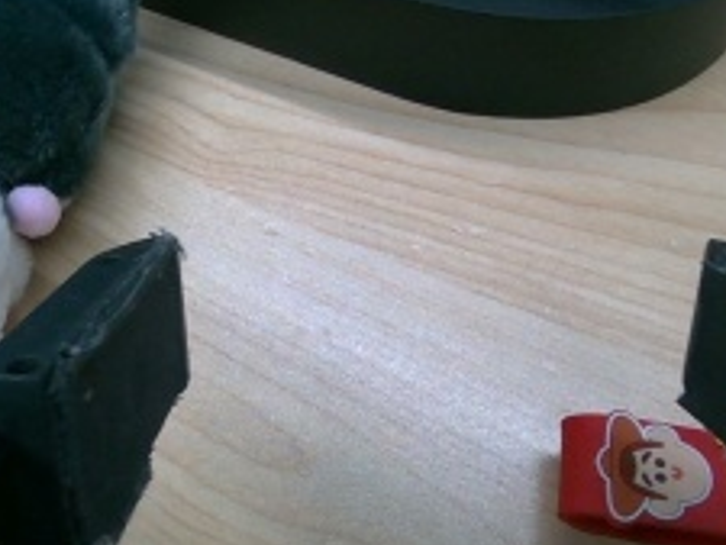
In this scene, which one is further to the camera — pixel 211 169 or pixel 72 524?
pixel 211 169

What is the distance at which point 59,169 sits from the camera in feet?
0.465

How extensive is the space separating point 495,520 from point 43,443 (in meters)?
0.081

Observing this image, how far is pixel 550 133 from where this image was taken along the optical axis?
172 millimetres

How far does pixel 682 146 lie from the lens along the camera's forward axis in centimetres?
16.9

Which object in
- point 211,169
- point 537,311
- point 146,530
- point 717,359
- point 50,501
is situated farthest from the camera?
point 211,169

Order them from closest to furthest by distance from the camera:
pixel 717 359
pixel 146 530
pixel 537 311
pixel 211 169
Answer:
pixel 717 359
pixel 146 530
pixel 537 311
pixel 211 169

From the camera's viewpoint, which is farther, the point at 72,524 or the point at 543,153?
the point at 543,153

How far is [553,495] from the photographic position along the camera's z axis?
4.80 inches

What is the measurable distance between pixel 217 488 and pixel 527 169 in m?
0.099

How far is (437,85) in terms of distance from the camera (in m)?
0.173

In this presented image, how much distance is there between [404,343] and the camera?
139mm

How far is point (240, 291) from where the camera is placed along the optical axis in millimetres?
147

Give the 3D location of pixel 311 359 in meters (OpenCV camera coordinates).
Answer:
(-0.010, 0.017, 0.138)

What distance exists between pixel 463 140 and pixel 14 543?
133 mm

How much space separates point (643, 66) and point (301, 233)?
9.2 cm

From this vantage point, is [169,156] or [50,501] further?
[169,156]

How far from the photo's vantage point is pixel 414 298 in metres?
0.145

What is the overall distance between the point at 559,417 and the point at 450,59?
0.087m

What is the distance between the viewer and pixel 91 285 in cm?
8.1

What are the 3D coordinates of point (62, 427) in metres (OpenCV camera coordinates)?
(-0.027, 0.014, 0.063)

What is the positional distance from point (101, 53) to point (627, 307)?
0.416 ft

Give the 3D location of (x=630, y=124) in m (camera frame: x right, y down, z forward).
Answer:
(0.068, -0.038, 0.174)
